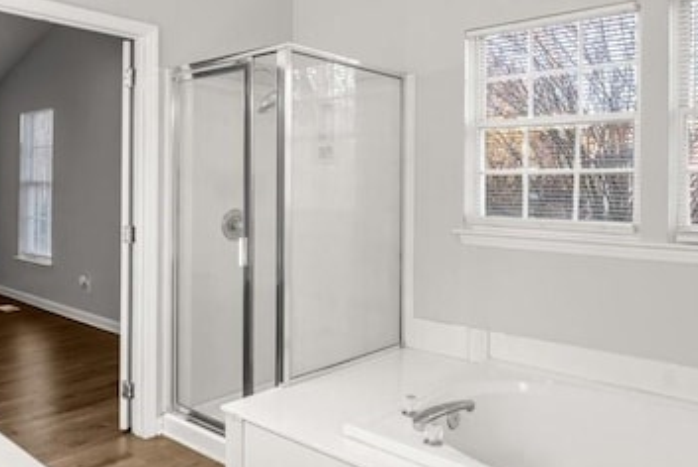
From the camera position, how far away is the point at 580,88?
2572mm

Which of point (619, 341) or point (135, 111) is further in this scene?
point (135, 111)

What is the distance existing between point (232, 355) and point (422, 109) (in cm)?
149

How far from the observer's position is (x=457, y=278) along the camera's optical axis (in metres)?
2.95

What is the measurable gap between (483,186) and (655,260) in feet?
2.80

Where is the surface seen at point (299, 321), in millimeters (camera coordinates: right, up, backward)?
(-209, -376, -2710)

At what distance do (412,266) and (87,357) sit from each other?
102 inches

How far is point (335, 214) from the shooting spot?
2829 millimetres

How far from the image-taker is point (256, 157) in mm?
2758

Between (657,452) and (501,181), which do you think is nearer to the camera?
(657,452)

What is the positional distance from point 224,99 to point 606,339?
1.99 meters

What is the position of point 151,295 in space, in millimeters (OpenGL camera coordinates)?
(-940, -292, -3027)

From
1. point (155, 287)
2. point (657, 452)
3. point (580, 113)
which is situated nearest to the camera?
point (657, 452)

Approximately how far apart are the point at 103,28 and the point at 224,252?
3.77ft

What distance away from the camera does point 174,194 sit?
3.07 metres

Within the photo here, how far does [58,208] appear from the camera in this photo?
580 cm

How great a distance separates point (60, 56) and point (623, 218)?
506cm

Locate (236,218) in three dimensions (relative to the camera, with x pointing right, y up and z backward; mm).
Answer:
(-514, 73, -2872)

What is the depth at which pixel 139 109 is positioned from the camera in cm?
296

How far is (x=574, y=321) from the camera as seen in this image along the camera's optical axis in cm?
258

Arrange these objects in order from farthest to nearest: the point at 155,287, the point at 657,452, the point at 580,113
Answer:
the point at 155,287, the point at 580,113, the point at 657,452

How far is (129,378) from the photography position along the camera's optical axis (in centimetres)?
309

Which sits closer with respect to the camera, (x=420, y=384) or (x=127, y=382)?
(x=420, y=384)
